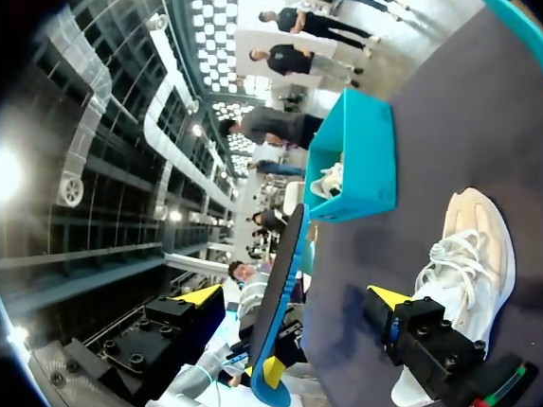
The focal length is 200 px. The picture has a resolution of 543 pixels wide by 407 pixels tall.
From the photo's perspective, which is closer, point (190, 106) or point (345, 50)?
point (345, 50)

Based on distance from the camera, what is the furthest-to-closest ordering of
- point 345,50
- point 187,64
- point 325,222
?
1. point 187,64
2. point 345,50
3. point 325,222

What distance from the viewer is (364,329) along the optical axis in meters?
0.38

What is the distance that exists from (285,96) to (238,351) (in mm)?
6887

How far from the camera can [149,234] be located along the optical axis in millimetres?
5479

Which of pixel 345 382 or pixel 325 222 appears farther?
pixel 325 222

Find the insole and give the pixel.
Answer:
(282,269)

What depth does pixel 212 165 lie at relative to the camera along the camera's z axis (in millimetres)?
7562

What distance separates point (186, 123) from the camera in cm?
603.5

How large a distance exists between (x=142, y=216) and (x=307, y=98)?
6270 millimetres

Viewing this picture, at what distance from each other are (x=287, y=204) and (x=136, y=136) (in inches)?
182.68

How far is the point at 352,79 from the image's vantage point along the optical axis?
8.297 ft

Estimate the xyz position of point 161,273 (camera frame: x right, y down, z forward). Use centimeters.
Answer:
(-394.7, 234.0, 596.1)

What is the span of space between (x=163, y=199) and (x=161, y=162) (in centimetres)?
114.7

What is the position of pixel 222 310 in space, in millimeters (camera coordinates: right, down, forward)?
(-32, 65, 107)

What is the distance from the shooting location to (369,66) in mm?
2139

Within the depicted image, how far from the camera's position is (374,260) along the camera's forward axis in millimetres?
420

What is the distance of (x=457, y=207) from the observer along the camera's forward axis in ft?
0.53
